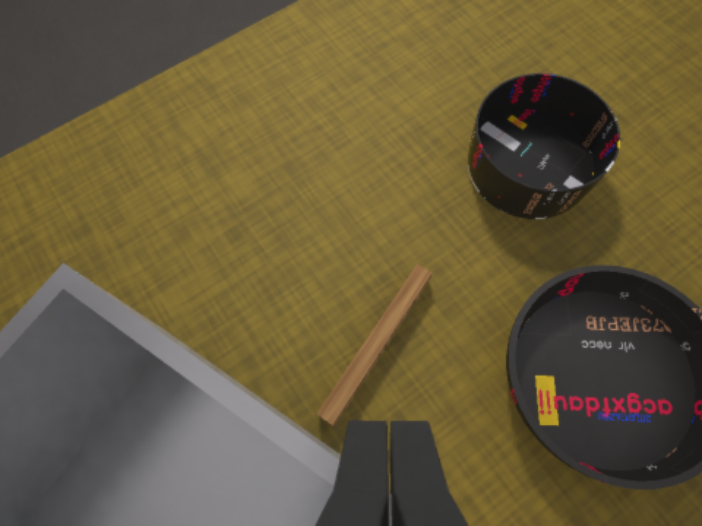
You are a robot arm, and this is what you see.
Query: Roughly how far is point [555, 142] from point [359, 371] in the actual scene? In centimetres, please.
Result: 22.1 cm
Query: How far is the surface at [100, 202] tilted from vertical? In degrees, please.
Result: 90°
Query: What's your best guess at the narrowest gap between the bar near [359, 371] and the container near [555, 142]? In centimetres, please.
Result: 7.3 cm
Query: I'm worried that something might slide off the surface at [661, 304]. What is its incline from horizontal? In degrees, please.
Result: 77°
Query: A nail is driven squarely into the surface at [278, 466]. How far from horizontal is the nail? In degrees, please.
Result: 90°
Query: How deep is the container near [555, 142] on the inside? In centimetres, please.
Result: 3.5 cm
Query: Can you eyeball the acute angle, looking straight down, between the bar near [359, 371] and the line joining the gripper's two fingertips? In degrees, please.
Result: 57°
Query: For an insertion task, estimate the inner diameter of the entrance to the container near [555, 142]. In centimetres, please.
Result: 9.1 cm
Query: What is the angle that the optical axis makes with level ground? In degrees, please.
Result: 68°
